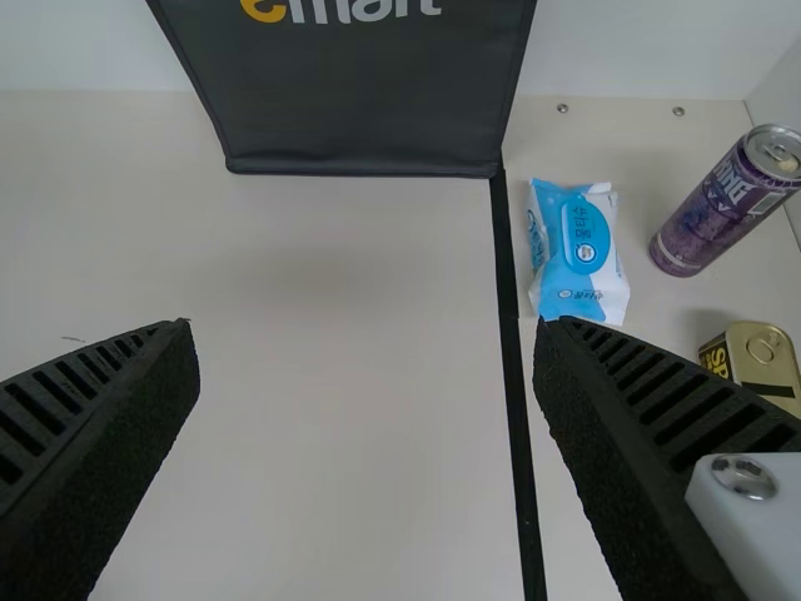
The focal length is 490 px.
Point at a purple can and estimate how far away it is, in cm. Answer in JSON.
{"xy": [730, 202], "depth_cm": 39.1}
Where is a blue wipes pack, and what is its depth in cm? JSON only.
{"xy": [580, 251], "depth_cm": 43.9}
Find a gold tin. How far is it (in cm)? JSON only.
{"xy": [759, 362], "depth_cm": 41.0}
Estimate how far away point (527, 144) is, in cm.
56.6
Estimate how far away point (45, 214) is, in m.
0.511
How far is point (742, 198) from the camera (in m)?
0.382
